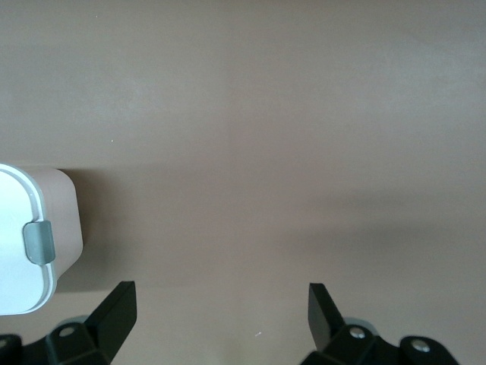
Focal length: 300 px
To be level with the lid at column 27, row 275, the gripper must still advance twenty-five centimetres.
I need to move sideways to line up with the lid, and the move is thirty centimetres left.
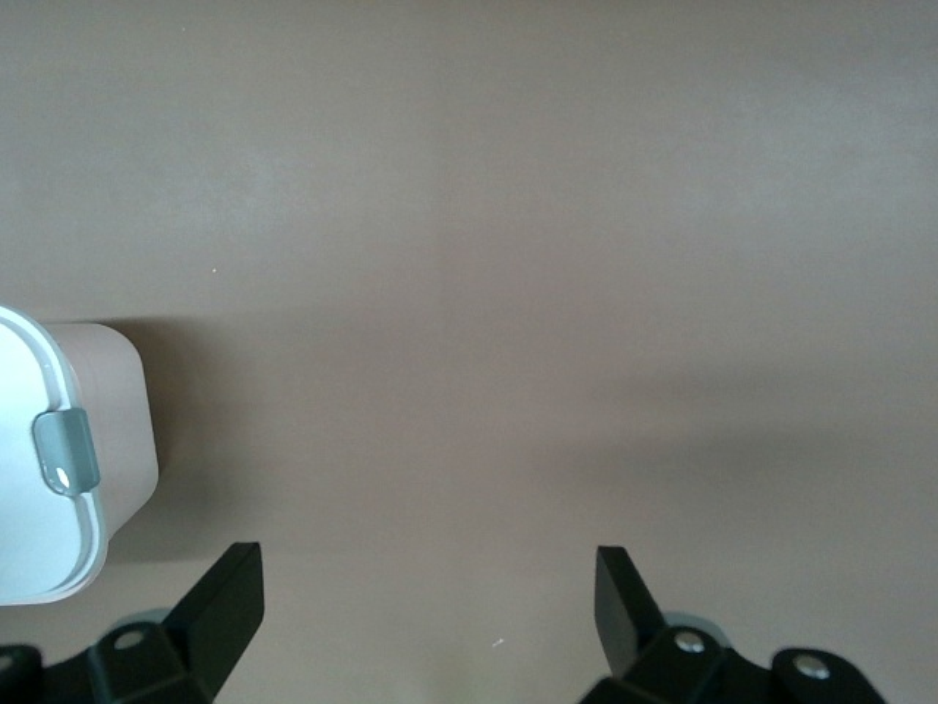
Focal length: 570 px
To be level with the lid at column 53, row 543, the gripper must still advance twenty-five centimetres.
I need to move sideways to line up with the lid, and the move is thirty centimetres left.
